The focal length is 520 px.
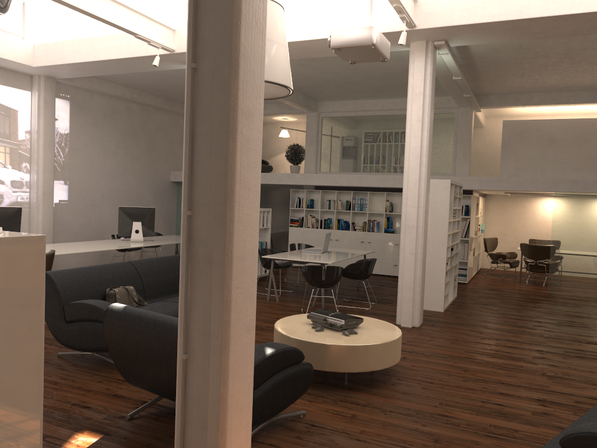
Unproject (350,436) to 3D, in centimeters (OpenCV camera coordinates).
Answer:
(48, 198, 482)

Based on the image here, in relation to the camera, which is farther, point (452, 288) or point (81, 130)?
point (81, 130)

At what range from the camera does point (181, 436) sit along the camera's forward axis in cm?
345

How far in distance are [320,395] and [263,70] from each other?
375 cm

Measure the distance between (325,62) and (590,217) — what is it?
7.77 meters

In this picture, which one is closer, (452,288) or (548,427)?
(548,427)

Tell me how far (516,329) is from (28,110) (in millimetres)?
12213

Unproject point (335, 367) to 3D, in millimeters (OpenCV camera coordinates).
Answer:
(418, 1622, 5834)

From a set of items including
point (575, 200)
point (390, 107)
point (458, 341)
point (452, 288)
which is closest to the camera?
point (458, 341)

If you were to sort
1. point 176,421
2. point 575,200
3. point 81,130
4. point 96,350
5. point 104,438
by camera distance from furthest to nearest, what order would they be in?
point 81,130 > point 575,200 > point 96,350 > point 104,438 > point 176,421

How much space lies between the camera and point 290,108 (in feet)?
56.0

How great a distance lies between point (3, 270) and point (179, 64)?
9.26 m

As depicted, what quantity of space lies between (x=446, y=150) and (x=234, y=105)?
1293 cm

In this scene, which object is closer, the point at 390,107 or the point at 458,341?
the point at 458,341

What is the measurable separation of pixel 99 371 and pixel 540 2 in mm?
7876

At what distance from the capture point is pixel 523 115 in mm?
17591

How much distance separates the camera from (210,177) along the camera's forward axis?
3.32 meters

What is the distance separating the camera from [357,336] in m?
6.20

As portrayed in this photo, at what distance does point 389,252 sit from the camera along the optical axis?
15.3 m

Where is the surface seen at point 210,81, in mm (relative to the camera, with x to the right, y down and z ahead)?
(-560, -906, 3301)

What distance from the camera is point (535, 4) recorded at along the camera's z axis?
7569 mm

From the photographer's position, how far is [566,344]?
8.42 metres

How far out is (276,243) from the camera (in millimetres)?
21855
